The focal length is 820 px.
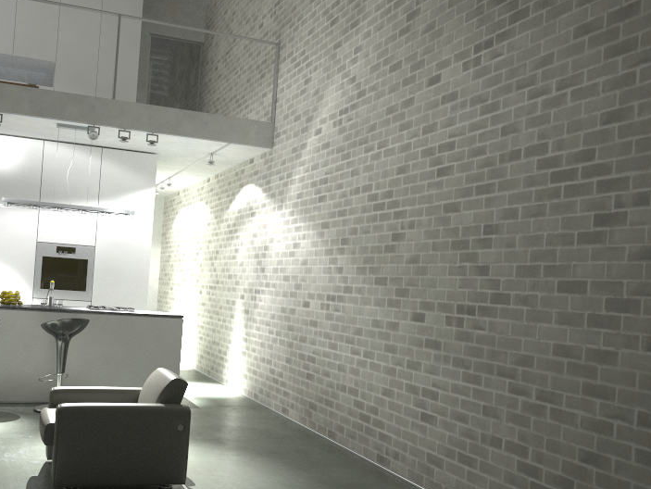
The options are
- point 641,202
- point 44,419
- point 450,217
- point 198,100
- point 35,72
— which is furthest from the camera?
point 198,100

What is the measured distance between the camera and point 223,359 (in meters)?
11.2

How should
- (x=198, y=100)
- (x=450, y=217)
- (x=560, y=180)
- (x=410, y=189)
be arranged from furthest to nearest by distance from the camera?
(x=198, y=100) > (x=410, y=189) > (x=450, y=217) > (x=560, y=180)

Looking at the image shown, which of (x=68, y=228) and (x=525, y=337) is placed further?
(x=68, y=228)

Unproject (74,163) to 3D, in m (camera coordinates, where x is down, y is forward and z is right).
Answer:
(-1.01, 10.43, -3.15)

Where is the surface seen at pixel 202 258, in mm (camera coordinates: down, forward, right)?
(228, 12886, -1927)

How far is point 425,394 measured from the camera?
19.0 feet

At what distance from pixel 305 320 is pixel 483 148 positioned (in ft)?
11.3

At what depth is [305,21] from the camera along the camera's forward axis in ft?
29.7

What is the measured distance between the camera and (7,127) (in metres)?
9.67

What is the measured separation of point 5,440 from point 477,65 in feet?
15.0

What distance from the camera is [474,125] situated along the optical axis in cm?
550

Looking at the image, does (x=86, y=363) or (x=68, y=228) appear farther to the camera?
(x=68, y=228)

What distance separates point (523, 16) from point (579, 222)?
1.46 metres

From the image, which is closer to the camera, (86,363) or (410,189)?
(410,189)

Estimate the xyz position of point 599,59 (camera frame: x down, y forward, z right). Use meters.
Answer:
(-0.97, 4.36, 1.45)

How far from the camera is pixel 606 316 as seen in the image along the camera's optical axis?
4.12 meters

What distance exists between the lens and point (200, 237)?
43.1ft

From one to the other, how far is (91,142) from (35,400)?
136 inches

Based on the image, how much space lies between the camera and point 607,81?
14.1 feet

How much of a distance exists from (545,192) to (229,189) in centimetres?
743

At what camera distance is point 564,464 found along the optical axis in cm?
431

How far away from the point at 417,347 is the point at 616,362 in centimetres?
211
